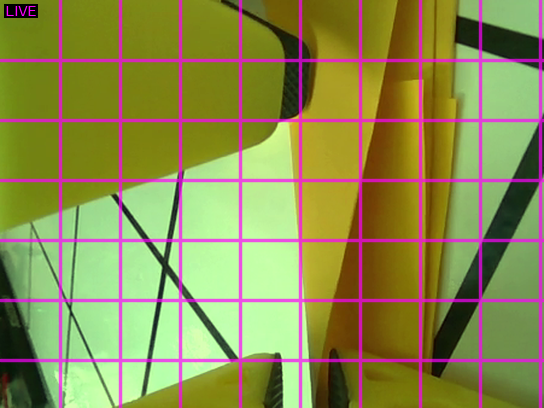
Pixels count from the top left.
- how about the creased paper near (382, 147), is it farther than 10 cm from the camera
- no
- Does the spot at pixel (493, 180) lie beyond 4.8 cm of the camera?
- yes
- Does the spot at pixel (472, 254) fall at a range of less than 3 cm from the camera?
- no
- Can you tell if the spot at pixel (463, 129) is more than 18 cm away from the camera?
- no
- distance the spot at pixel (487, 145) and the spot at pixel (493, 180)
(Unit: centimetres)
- Close to 0.6 cm.
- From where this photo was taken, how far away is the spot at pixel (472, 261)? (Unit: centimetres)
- 7.6 cm from the camera.
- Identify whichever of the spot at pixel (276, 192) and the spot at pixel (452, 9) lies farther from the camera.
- Probably the spot at pixel (276, 192).
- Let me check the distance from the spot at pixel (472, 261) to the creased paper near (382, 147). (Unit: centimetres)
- 2.5 cm
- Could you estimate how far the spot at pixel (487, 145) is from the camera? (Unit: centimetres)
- 7.2 cm, roughly.
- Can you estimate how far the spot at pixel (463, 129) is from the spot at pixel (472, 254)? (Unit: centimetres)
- My estimate is 2.0 cm.
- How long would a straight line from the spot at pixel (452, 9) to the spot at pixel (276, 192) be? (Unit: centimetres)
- It comes to 5.8 cm.
